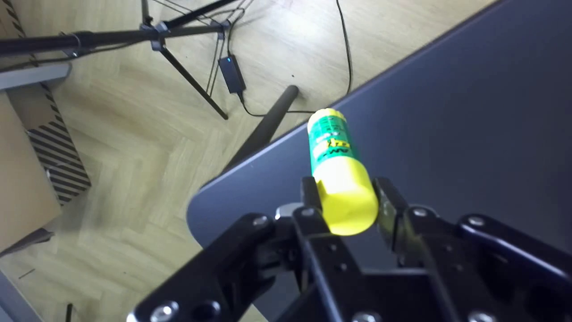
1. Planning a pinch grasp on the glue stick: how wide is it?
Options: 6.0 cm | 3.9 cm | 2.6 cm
2.6 cm
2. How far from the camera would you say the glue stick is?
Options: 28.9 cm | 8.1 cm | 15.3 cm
15.3 cm
